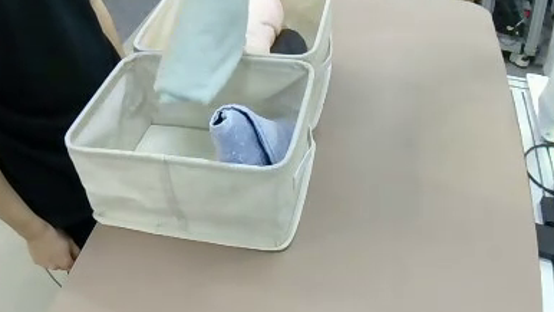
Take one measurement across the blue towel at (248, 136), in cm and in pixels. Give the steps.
Physical size ≈ 5.8 cm
Edge pixels: (240, 162), (256, 113)
Size in the image = √((256 − 240)² + (162 − 113)²) = 52 px
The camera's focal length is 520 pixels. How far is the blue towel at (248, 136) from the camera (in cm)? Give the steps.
Depth = focal length × physical size / size in the image = 520 × 5.8 / 52 = 58.0 cm
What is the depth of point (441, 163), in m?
0.72
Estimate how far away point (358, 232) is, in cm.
65.1
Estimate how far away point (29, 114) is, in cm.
76.9
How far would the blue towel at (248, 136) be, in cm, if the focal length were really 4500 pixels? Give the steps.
Depth = focal length × physical size / size in the image = 4500 × 5.8 / 52 = 501.9 cm
